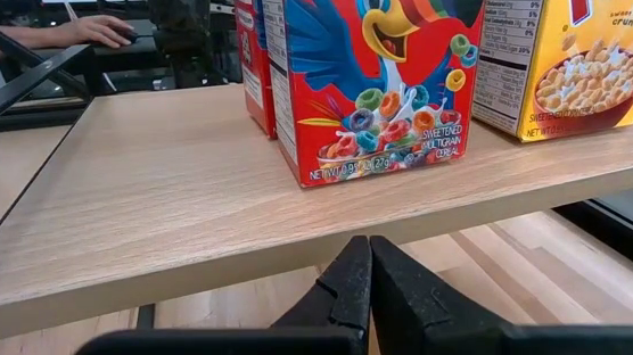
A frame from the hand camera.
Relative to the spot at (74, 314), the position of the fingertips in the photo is higher.
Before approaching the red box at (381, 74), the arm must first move 5 mm right and 47 mm up.
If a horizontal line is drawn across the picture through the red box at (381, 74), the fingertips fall below it.
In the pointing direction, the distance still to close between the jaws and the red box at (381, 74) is 38 mm.
